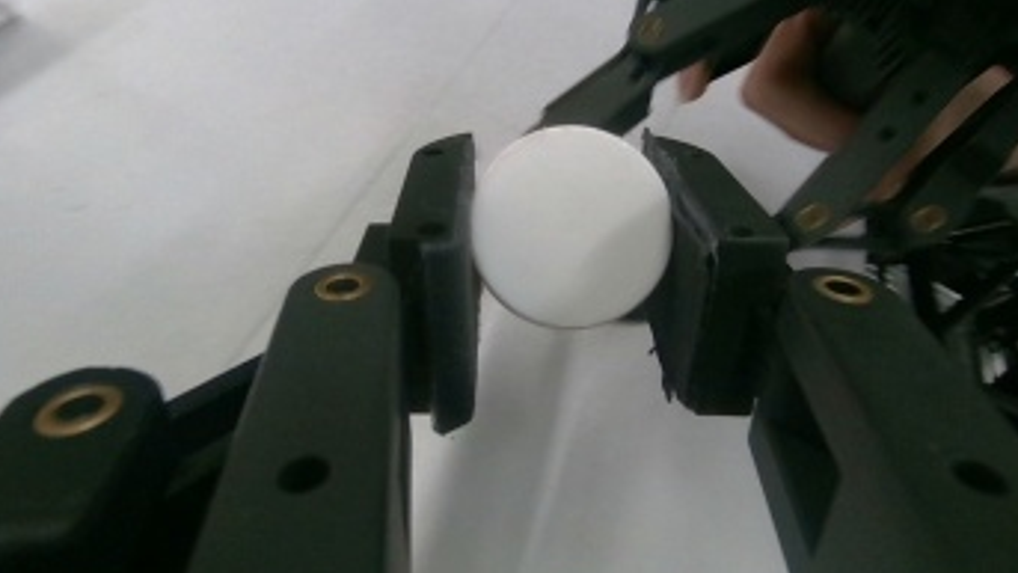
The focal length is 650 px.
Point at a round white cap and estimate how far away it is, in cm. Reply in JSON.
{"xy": [571, 200], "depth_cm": 9.8}
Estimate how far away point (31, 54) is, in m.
0.206
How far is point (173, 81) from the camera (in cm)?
21.9
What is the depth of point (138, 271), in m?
0.177
